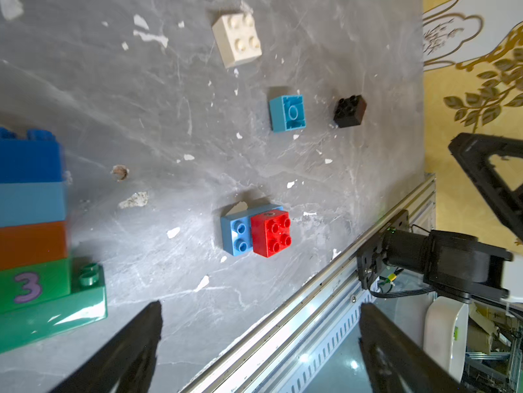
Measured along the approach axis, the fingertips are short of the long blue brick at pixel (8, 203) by 0.028 meters.
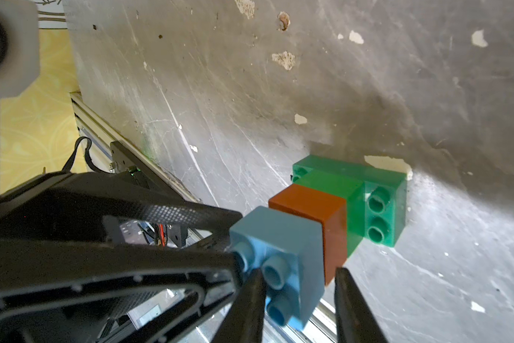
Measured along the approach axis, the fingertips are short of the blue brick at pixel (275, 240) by 0.006 meters.
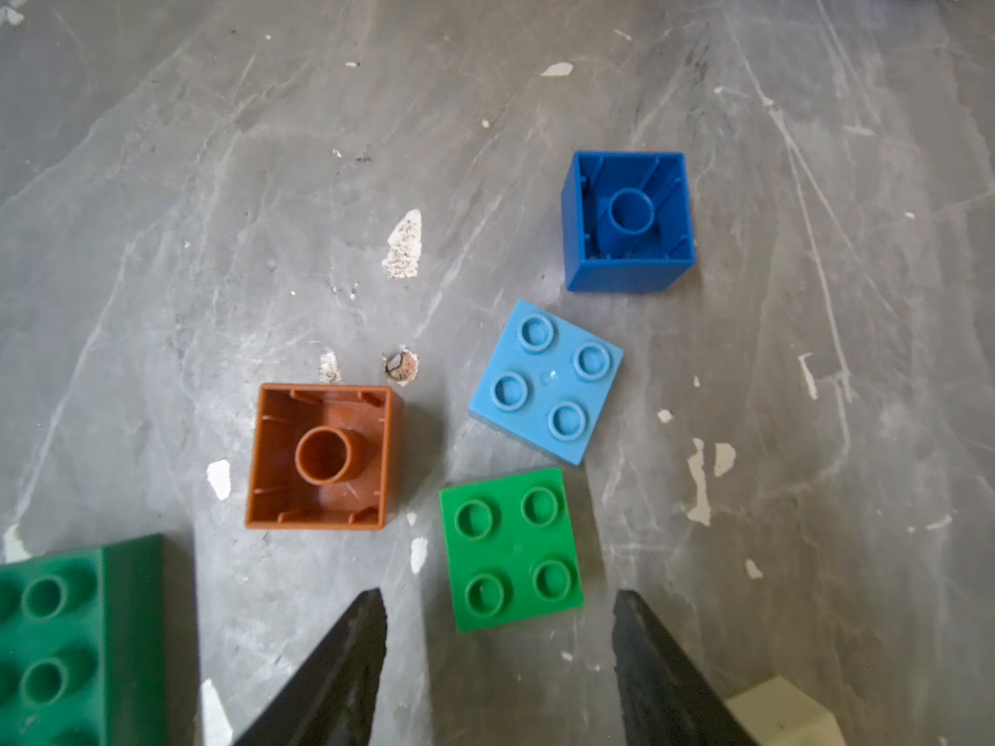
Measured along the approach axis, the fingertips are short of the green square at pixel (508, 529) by 0.016 meters.
